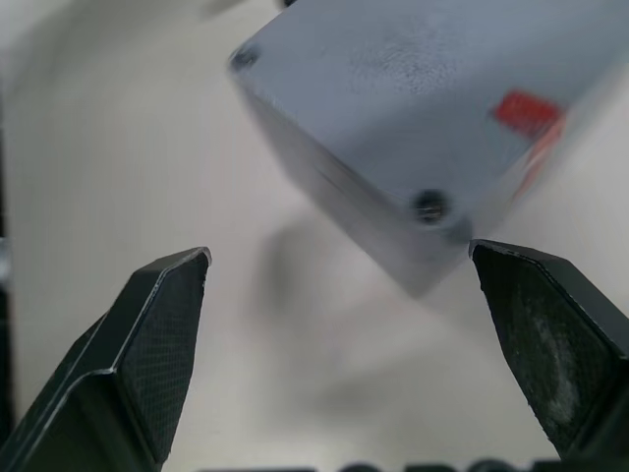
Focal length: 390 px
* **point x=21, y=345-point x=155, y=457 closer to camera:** point x=155, y=457
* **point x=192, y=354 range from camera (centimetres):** 9
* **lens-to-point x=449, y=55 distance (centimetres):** 9
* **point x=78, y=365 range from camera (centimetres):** 6
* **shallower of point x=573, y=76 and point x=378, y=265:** point x=573, y=76
